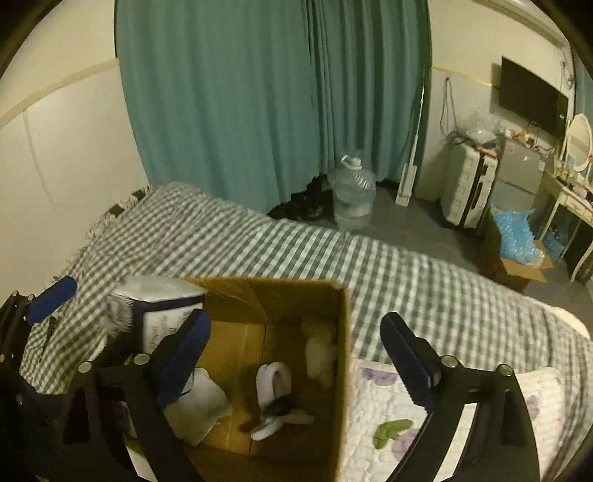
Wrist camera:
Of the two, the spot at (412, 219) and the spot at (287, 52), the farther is the spot at (412, 219).
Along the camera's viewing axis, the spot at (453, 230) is 4.7 feet out.
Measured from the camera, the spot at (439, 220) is 5.0 feet away.
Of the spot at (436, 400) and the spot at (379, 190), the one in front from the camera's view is the spot at (436, 400).
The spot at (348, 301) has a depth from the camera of 0.6 feet.
